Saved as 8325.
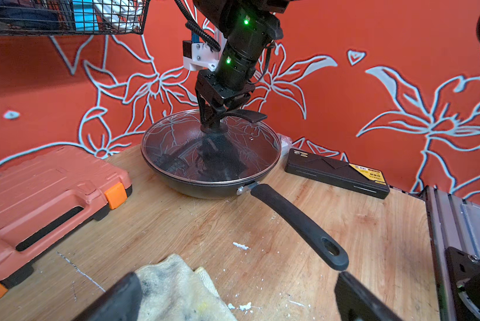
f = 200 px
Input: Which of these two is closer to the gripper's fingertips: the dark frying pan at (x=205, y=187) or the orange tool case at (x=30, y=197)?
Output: dark frying pan
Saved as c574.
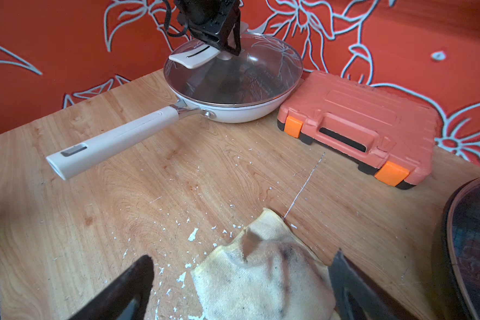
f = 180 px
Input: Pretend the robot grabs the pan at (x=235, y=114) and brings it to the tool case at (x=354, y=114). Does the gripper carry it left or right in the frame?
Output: right
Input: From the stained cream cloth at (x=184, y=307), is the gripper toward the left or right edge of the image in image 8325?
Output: right
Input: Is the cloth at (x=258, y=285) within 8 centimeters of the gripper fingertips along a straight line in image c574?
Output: No
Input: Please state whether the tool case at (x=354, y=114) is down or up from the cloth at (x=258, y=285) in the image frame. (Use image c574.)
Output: up
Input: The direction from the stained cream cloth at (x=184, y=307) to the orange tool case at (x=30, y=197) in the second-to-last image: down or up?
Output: up
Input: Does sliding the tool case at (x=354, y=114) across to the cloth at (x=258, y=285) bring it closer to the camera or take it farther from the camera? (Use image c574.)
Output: closer
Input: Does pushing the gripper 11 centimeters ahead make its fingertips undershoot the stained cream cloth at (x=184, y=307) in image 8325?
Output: No
